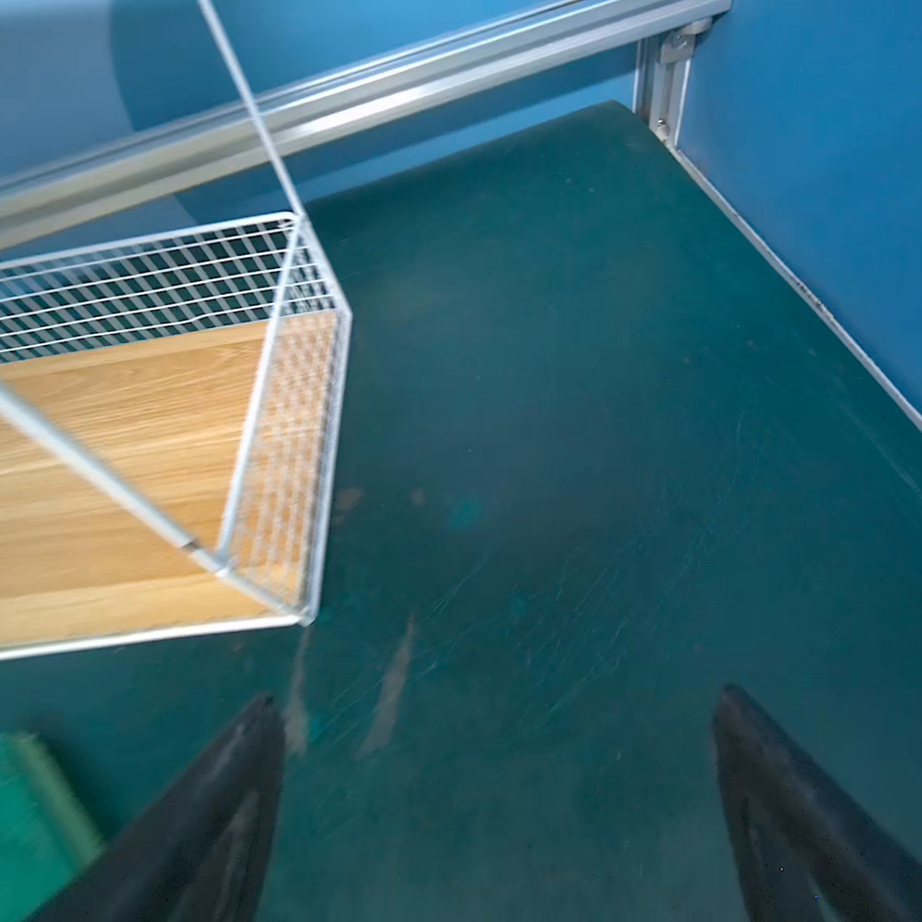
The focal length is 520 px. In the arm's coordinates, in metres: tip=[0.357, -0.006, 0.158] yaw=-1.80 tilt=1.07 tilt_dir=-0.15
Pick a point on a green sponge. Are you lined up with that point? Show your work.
Green sponge: pixel (3, 837)
Going straight down, the gripper lands at: (535, 777)
Offset right in the image ≈ -0.224 m
Offset up in the image ≈ -0.020 m
Image right, in the arm's axes = (cos(yaw), sin(yaw)) = (cos(-1.80), sin(-1.80)) = (-0.227, -0.974)
Image up, in the arm's axes = (-sin(yaw), cos(yaw)) = (0.974, -0.227)
Move = offset right * image right + offset up * image up = -0.224 * (-0.227, -0.974) + (-0.020) * (0.974, -0.227) = (0.031, 0.223) m
Target = tip + move = (0.357, -0.006) + (0.031, 0.223) = (0.388, 0.217) m
Distance to move = sqrt(0.031^2 + 0.223^2) = 0.225 m
Lined up (within 0.02 m)? 0.225 >= 0.02, so no
